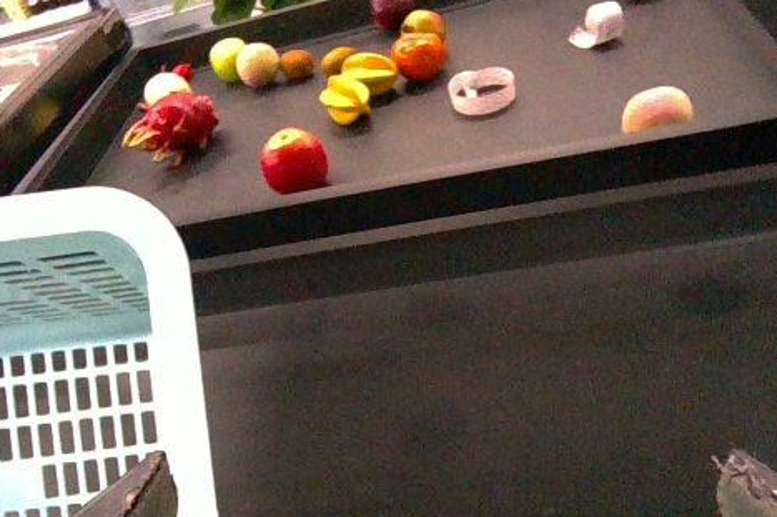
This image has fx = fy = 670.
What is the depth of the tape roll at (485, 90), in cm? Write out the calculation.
Real size ≈ 9.6 cm
Edges: (451, 97), (515, 87)
Apparent size = sqrt((515 - 451)^2 + (97 - 87)^2) = 65 px
Depth = focal length * real size / apparent size = 670 * 9.6 / 65 = 99.0 cm
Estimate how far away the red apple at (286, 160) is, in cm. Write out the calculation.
Real size ≈ 8.7 cm
Edges: (262, 164), (325, 154)
Apparent size = sqrt((325 - 262)^2 + (164 - 154)^2) = 64 px
Depth = focal length * real size / apparent size = 670 * 8.7 / 64 = 91.1 cm
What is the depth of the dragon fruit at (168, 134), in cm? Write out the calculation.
Real size ≈ 12.4 cm
Edges: (155, 161), (188, 94)
Apparent size = sqrt((188 - 155)^2 + (161 - 94)^2) = 75 px
Depth = focal length * real size / apparent size = 670 * 12.4 / 75 = 110.8 cm
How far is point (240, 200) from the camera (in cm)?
97.2
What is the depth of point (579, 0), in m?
1.153
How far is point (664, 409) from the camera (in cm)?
56.1
